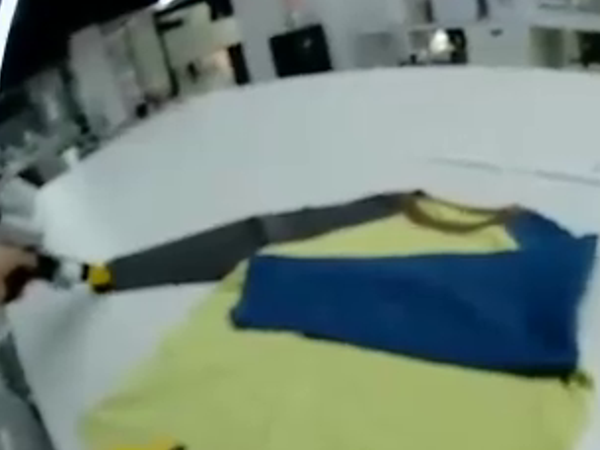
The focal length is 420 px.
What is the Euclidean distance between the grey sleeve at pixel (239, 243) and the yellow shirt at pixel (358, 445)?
12.5 inches
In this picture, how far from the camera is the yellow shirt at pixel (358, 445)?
9.3 inches
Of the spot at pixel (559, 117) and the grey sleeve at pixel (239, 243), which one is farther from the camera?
The spot at pixel (559, 117)
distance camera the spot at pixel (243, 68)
131.9 inches
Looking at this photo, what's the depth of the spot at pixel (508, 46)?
77.8 inches
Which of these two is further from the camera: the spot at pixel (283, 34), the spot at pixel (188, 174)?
The spot at pixel (283, 34)
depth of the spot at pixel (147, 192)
33.1 inches
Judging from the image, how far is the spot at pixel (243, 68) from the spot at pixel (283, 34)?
32.7 inches
